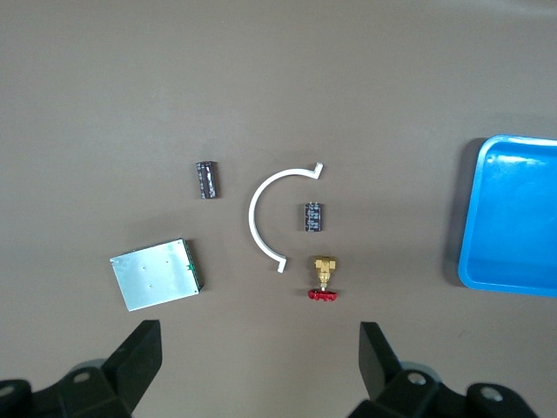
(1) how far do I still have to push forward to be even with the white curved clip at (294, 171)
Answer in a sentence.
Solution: Measured along the approach axis, the fingertips are short of the white curved clip at (294, 171) by 40.8 centimeters.
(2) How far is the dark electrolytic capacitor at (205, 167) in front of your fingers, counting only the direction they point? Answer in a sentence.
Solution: Depth-wise, along the approach, the dark electrolytic capacitor at (205, 167) lies in front of the fingers by 40.8 centimeters.
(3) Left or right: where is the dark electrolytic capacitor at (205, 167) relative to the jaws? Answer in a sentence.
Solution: With respect to the fingers, the dark electrolytic capacitor at (205, 167) is located on the left.
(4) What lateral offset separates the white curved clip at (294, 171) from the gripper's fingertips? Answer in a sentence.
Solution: The lateral move that lines the hand up with the white curved clip at (294, 171) is 3.2 centimeters to the right.
